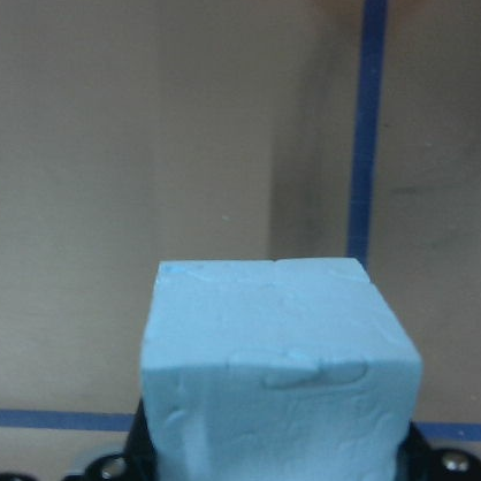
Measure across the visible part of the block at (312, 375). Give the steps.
Actual size ≈ 6.0 cm
Edge pixels: (140, 375), (420, 375)
Apparent size = 420 - 140 = 280 px
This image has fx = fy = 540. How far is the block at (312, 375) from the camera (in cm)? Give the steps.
Depth = focal length * actual size / apparent size = 540 * 6.0 / 280 = 11.6 cm
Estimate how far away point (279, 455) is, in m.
0.121
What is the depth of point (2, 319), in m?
0.247
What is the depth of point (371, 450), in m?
0.119
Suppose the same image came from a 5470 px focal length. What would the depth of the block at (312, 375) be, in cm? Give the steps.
Depth = focal length * actual size / apparent size = 5470 * 6.0 / 280 = 117.2 cm
